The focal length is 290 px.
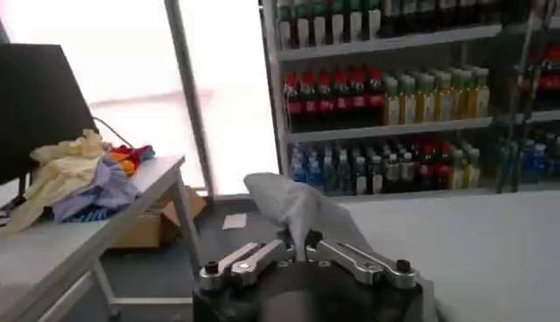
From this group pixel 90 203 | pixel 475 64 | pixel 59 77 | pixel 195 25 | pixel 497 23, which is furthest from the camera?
pixel 195 25

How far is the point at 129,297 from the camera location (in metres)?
1.501

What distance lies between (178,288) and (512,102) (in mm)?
1741

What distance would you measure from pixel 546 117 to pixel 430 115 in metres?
0.449

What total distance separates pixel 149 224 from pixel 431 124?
5.345ft

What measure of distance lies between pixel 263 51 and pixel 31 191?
143.1 cm

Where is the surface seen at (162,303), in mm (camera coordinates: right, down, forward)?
(-551, 643, 1331)

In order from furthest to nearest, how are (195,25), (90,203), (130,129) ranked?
(130,129) → (195,25) → (90,203)

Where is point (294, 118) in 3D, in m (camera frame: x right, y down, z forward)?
(0.062, -0.210, 1.321)

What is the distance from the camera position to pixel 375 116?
1.296m

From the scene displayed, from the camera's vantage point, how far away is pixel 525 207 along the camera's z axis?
19.96 inches

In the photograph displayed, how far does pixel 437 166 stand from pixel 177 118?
1.659 m

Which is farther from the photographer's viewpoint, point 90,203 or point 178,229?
point 178,229

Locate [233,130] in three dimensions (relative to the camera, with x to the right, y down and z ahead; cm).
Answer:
(-33.3, -23.6, 201.9)

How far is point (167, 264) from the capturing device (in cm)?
170.1

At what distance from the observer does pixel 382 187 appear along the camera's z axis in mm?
1369

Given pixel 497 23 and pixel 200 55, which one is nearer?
pixel 497 23

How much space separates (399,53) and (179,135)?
1515 millimetres

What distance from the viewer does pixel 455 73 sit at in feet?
3.987

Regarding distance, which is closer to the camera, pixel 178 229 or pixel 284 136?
pixel 284 136

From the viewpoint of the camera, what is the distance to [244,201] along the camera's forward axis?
2201mm

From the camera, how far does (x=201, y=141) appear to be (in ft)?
6.671

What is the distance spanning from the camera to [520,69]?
1.048 m
